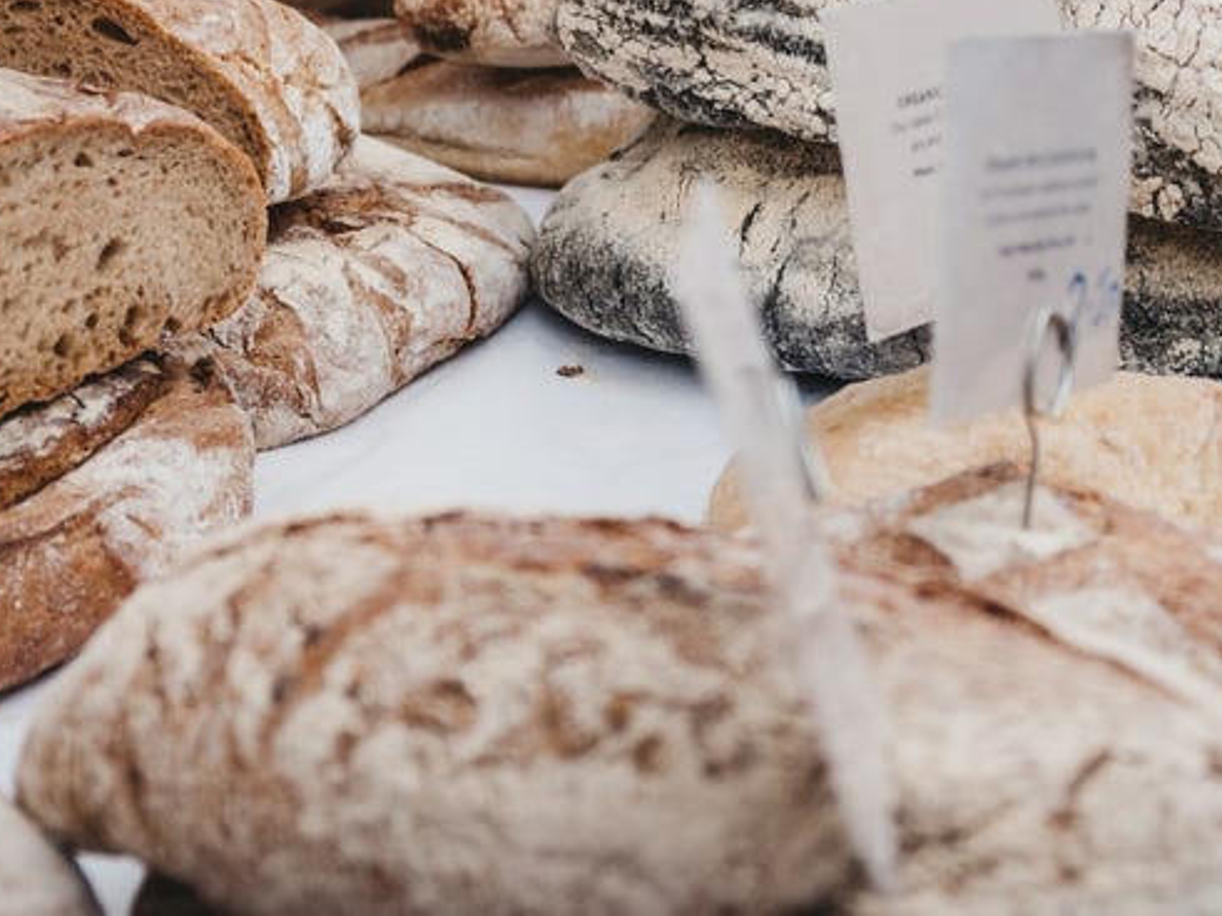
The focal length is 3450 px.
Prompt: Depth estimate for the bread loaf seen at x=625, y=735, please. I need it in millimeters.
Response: About 736mm.

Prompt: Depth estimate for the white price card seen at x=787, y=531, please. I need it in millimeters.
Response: About 725mm.

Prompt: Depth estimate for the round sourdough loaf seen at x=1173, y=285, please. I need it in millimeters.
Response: About 1052mm.

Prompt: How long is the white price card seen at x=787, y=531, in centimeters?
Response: I'd put the white price card seen at x=787, y=531 at 15.1cm.

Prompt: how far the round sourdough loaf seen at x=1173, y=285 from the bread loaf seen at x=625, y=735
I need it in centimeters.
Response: Somewhere around 36.5cm.

